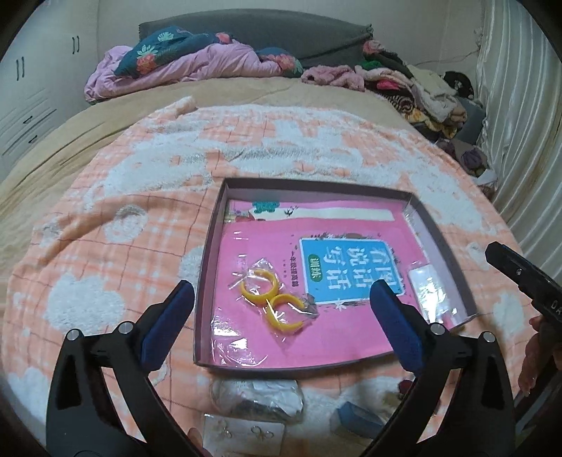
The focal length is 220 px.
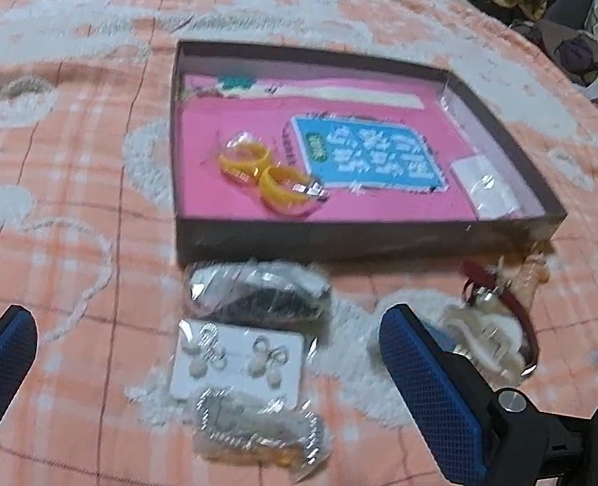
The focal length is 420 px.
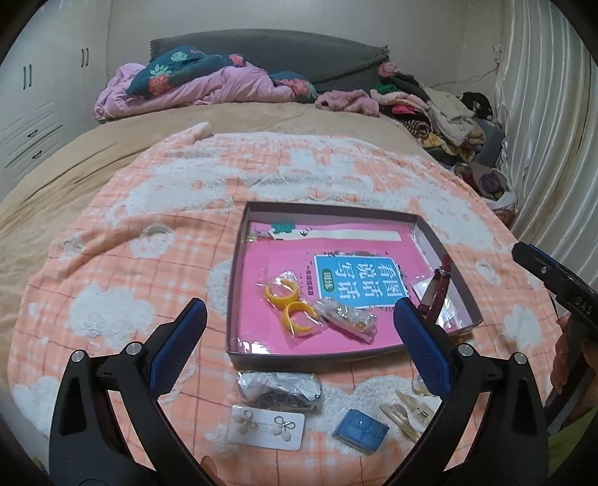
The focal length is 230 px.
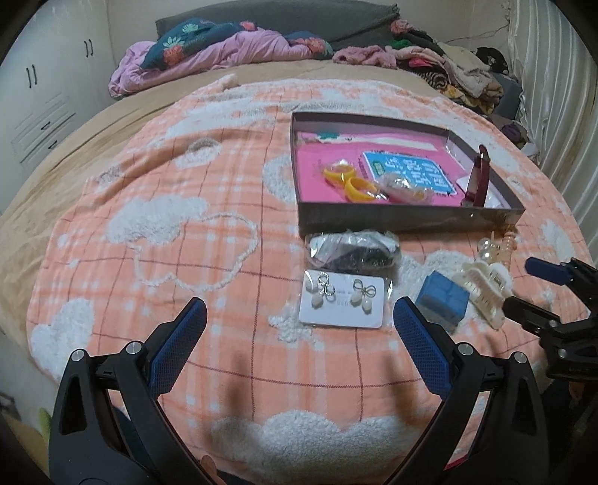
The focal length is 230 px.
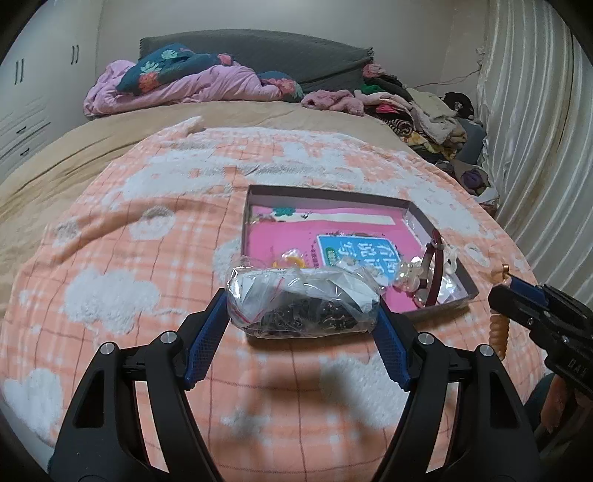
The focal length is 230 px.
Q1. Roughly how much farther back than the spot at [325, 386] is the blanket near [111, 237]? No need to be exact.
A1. I'd say 79 mm.

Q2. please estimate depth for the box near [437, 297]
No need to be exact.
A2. About 259 mm.

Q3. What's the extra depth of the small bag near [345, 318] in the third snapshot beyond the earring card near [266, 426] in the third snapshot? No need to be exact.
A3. The small bag near [345, 318] in the third snapshot is farther by 74 mm.

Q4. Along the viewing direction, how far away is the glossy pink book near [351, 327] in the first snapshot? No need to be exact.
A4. Somewhere near 190 mm.

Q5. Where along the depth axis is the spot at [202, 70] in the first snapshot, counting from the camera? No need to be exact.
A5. The camera is 1017 mm from the spot at [202, 70] in the first snapshot.

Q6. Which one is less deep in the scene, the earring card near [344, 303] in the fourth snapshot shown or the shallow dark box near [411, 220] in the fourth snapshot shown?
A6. Closer: the earring card

